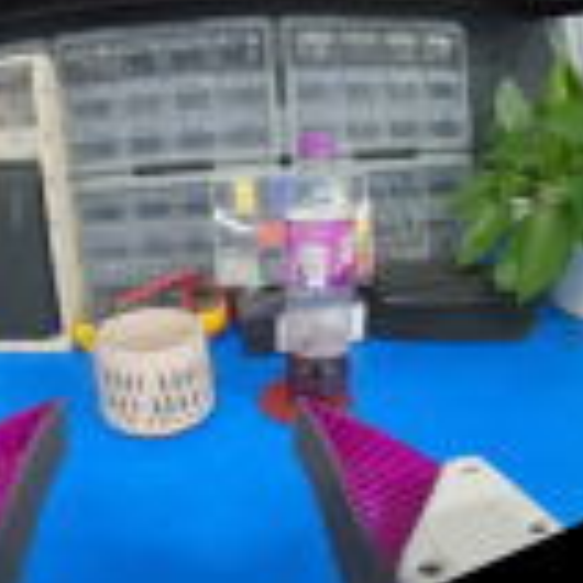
Work out how far the point at (453, 41) is from the camera's viewpoint.
Answer: 23.0 inches.
Work out how far the point at (283, 525) is from the camera's viewpoint.
Answer: 11.9 inches.
Work out how far the point at (382, 211) is from the camera's viewpoint.
Answer: 25.5 inches.
Work out how far the point at (536, 46) is from the camera's viewpoint.
Answer: 30.5 inches.
Work out how far the point at (508, 338) is from the camera's viewpoint.
Answer: 20.8 inches.
Work out how far the point at (123, 129) is from the camera's viewpoint.
Answer: 21.2 inches.
